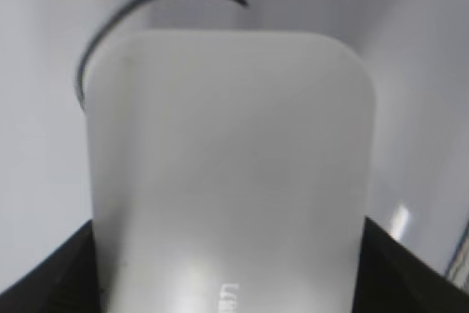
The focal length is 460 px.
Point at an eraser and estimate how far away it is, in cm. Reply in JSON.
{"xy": [229, 207], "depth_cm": 9.8}
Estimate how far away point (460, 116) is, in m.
0.179
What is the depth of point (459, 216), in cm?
19.9
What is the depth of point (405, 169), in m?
0.190
